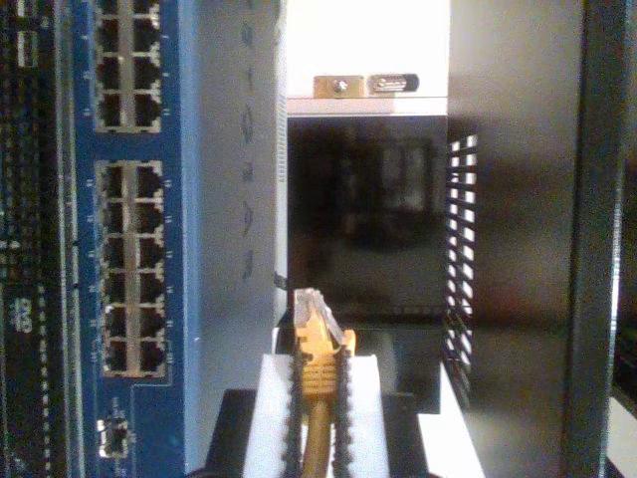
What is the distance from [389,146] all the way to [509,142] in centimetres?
133.4

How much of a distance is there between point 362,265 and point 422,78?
3.453 ft

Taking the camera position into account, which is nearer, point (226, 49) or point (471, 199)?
point (226, 49)

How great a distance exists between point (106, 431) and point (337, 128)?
152.2cm

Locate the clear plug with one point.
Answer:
(315, 317)

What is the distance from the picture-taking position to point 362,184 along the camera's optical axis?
1526 mm

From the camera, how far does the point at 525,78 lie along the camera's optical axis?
301mm

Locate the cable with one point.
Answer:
[317, 383]

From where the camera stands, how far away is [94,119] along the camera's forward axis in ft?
0.780

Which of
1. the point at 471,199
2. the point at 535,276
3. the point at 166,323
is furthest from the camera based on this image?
the point at 471,199

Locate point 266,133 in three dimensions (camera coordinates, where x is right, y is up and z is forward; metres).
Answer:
(-0.040, 0.070, 0.412)

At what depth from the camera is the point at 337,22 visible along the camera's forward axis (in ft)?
6.176

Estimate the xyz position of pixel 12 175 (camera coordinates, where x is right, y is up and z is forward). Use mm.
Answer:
(-119, 23, 232)

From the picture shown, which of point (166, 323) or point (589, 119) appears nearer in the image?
point (589, 119)

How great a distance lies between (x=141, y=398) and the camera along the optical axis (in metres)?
0.249

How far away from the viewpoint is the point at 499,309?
1.193 feet

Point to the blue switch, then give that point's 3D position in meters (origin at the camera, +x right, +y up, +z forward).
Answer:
(224,199), at (-0.050, 0.018, 0.298)

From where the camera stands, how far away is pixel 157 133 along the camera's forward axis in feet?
0.780

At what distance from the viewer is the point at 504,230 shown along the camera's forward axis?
1.143 ft

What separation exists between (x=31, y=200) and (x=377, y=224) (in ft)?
3.917
